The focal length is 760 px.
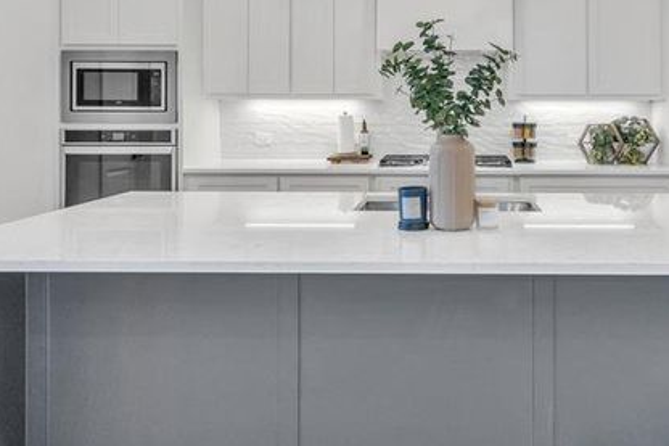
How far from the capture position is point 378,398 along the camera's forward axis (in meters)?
2.28

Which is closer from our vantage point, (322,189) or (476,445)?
(476,445)

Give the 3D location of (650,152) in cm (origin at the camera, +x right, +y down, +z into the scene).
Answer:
(205, -45, 464)

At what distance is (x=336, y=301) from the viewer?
2.27 meters

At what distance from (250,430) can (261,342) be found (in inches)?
10.5

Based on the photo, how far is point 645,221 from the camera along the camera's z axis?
2268 mm

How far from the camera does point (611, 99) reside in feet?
15.1

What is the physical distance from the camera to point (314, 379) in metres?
2.31

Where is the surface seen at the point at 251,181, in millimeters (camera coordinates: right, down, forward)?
(-478, -262, 4691)

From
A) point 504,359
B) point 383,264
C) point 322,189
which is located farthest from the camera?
point 322,189

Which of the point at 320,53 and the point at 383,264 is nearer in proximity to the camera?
the point at 383,264

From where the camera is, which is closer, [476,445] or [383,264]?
[383,264]

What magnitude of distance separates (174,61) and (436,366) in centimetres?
322

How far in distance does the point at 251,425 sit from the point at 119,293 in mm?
547

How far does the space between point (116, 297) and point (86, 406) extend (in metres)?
0.34

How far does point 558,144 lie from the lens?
4951mm

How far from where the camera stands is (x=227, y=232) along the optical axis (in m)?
2.25

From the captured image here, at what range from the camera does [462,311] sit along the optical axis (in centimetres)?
221

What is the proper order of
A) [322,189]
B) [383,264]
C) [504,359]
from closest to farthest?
[383,264] → [504,359] → [322,189]

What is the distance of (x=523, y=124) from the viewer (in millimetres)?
4827

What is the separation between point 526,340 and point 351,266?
0.68 meters

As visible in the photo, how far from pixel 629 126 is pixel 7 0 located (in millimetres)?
3706

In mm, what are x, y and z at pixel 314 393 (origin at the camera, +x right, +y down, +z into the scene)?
(-46, 491, 2312)
